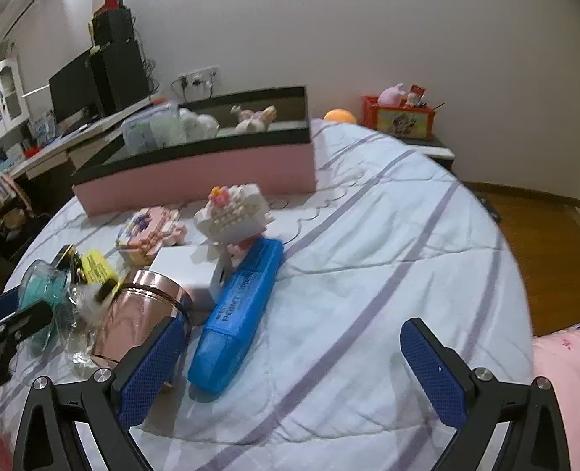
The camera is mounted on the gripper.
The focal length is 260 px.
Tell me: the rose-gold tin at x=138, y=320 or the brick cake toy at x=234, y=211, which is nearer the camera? The rose-gold tin is closer.
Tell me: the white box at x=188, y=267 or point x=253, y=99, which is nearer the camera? The white box at x=188, y=267 is closer.
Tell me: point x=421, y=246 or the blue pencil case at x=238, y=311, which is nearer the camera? The blue pencil case at x=238, y=311 is closer.
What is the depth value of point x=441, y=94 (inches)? That's 42.8 in.
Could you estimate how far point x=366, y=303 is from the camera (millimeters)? Estimated at 135 mm.
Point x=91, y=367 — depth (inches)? I'd say 4.3 in.
